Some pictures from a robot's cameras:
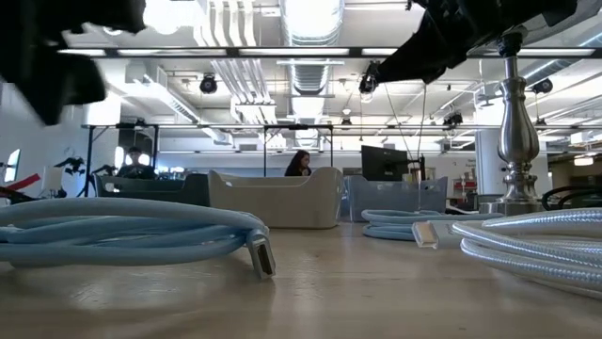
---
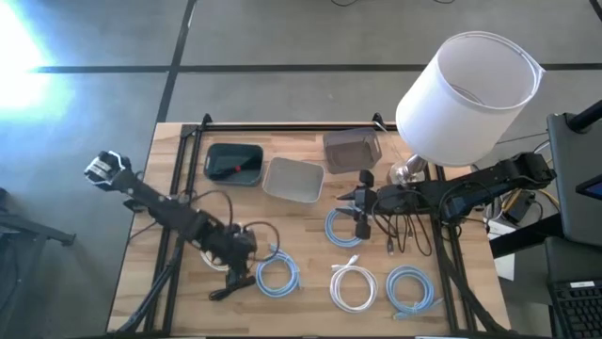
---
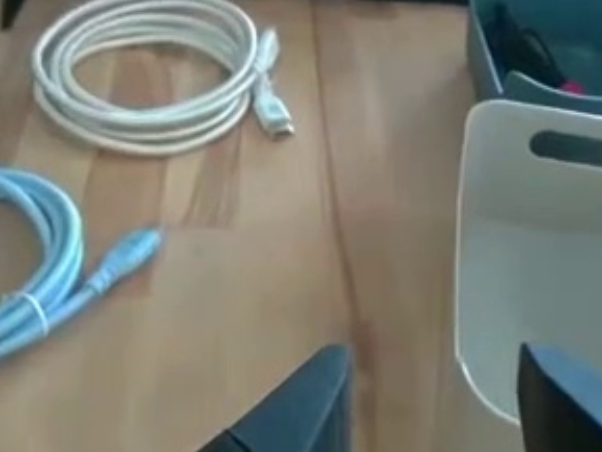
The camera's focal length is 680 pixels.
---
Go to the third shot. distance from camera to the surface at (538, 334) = 34.4 cm
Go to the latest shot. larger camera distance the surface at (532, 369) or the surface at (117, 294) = the surface at (117, 294)
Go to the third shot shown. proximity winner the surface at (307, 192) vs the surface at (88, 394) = the surface at (88, 394)
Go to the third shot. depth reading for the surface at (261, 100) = 46.5 cm
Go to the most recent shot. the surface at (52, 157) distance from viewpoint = 42.5 cm
